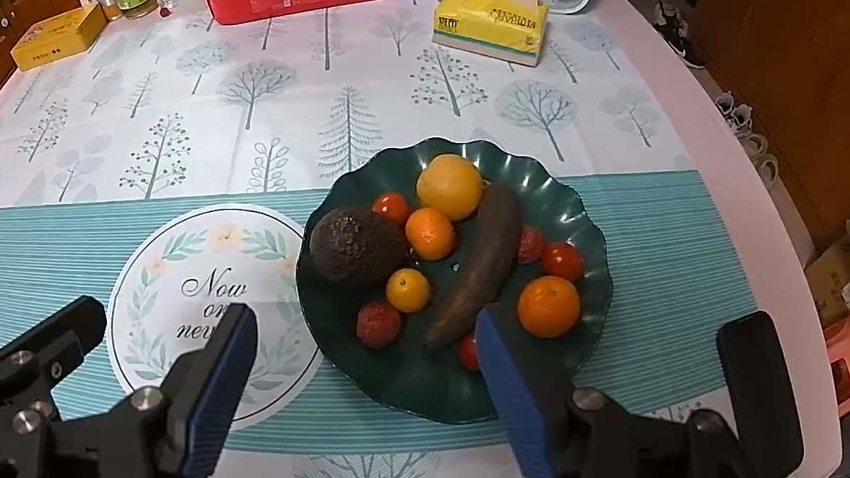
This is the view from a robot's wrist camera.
the avocado seen at (358, 248) measured width = 6.9 cm
estimated 3D distance, the dark green fruit bowl seen at (414, 378) to the red cherry tomato seen at (562, 261) = 13.7 cm
